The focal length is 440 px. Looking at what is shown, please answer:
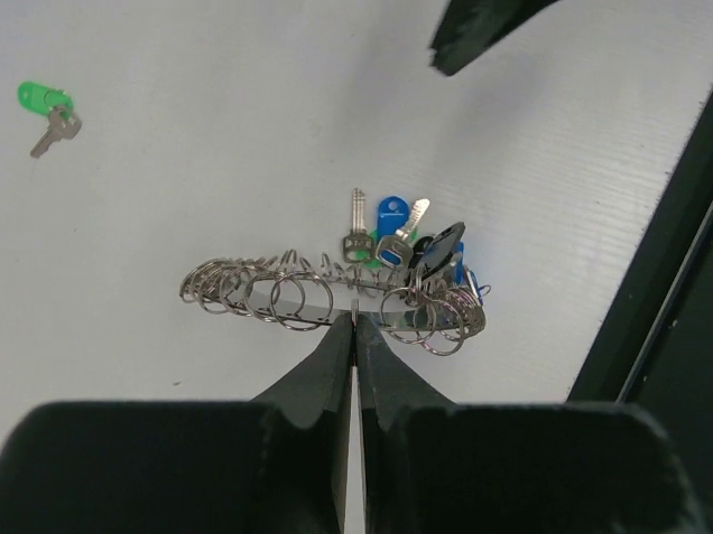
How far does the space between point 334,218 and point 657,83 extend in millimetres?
222

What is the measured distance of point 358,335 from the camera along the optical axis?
0.124 meters

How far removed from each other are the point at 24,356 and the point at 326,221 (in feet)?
0.950

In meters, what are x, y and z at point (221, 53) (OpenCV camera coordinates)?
(-0.098, -0.155, 0.319)

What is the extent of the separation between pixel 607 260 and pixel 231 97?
0.283m

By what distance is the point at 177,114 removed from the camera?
0.328 metres

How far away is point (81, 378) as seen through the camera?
0.363 metres

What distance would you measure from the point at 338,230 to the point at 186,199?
0.391 ft

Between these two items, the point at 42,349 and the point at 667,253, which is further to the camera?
the point at 42,349

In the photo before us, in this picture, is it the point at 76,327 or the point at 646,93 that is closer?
the point at 646,93

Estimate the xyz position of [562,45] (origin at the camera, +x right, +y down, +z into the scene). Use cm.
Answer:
(13.1, -14.1, 27.8)

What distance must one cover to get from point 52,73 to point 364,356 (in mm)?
380

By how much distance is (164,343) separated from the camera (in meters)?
0.346

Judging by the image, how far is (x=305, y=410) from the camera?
0.072m

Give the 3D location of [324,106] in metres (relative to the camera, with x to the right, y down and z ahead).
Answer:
(-0.022, -0.112, 0.308)

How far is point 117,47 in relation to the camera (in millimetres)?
332

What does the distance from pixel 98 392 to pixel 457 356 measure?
0.963 feet

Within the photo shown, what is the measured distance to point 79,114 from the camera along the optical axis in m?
0.343

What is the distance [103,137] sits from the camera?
0.340m

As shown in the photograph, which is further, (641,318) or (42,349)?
(42,349)

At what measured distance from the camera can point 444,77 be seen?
11.51 inches
